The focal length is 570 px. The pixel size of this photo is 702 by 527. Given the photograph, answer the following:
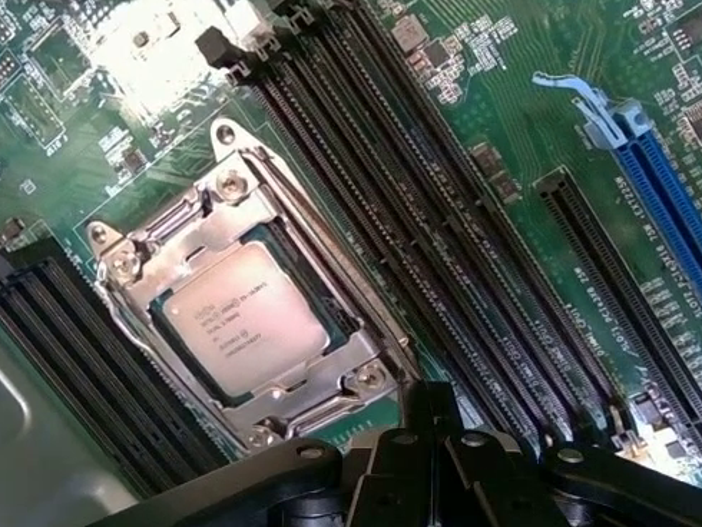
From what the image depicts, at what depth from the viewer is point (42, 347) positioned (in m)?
0.200

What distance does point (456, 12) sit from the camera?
136 millimetres

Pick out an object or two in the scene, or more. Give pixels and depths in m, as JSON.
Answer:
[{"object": "cpu", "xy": [242, 322], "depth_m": 0.172}, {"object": "green board", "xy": [529, 126], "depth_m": 0.141}]

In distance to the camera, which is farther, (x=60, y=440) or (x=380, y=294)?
(x=60, y=440)

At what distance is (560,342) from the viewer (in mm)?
153

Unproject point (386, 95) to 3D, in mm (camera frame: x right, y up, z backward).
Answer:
(9, 44, -146)

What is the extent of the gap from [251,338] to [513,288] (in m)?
0.079

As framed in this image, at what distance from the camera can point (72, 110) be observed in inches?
6.78

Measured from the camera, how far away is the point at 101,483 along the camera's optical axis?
0.217m

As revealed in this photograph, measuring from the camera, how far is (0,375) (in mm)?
205

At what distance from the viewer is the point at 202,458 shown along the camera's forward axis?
0.663 feet

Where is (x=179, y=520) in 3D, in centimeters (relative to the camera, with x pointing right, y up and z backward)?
(-2.5, -3.8, -8.6)

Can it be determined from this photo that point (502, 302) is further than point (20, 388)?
No

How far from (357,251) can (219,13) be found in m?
0.075

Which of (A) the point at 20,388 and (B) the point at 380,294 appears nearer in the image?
(B) the point at 380,294

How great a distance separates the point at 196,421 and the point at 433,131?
0.131 meters

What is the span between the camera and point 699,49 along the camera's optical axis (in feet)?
0.414
